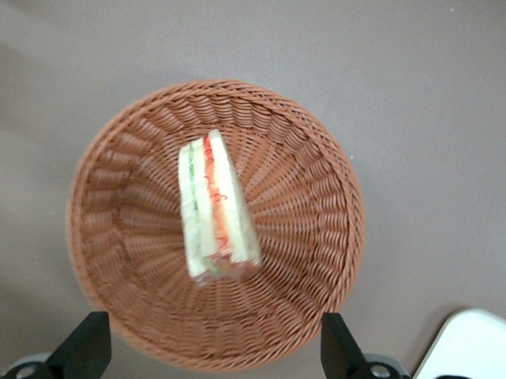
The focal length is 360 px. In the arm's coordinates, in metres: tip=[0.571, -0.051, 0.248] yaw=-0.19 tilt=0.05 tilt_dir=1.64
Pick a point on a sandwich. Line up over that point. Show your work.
Sandwich: pixel (216, 208)
Spot straight below the gripper: (231, 253)
Gap right in the picture ≈ -0.013 m
Gap up in the picture ≈ 0.032 m
Picture right, in the arm's axes = (cos(yaw), sin(yaw)) = (cos(-0.19), sin(-0.19)) = (0.982, -0.189)
Picture up, in the arm's axes = (-sin(yaw), cos(yaw)) = (0.189, 0.982)
Move = gap right × picture right + gap up × picture up = -0.013 × (0.982, -0.189) + 0.032 × (0.189, 0.982) = (-0.007, 0.034) m
Target = tip + move = (0.571, -0.051) + (-0.007, 0.034) = (0.564, -0.017) m
Distance to move = √((-0.007)² + 0.034²) = 0.035 m
Already lined up (within 0.02 m)? 0.035 ≥ 0.02, so no
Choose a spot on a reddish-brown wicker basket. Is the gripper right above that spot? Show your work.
Reddish-brown wicker basket: pixel (309, 253)
Spot straight below the gripper: (231, 253)
Gap right in the picture ≈ 0.080 m
Gap up in the picture ≈ -0.031 m
Picture right, in the arm's axes = (cos(yaw), sin(yaw)) = (cos(-0.19), sin(-0.19)) = (0.982, -0.189)
Picture up, in the arm's axes = (-sin(yaw), cos(yaw)) = (0.189, 0.982)
Move = gap right × picture right + gap up × picture up = 0.080 × (0.982, -0.189) + (-0.031) × (0.189, 0.982) = (0.073, -0.046) m
Target = tip + move = (0.571, -0.051) + (0.073, -0.046) = (0.644, -0.097) m
Distance to move = √(0.073² + (-0.046)²) = 0.086 m
Lined up (within 0.02 m)? 0.086 ≥ 0.02, so no
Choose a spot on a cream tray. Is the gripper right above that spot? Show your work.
Cream tray: pixel (485, 356)
Spot straight below the gripper: (231, 253)
Gap right in the picture ≈ 0.294 m
Gap up in the picture ≈ -0.161 m
Picture right, in the arm's axes = (cos(yaw), sin(yaw)) = (cos(-0.19), sin(-0.19)) = (0.982, -0.189)
Picture up, in the arm's axes = (-sin(yaw), cos(yaw)) = (0.189, 0.982)
Move = gap right × picture right + gap up × picture up = 0.294 × (0.982, -0.189) + (-0.161) × (0.189, 0.982) = (0.258, -0.214) m
Target = tip + move = (0.571, -0.051) + (0.258, -0.214) = (0.829, -0.265) m
Distance to move = √(0.258² + (-0.214)²) = 0.335 m
Lined up (within 0.02 m)? 0.335 ≥ 0.02, so no
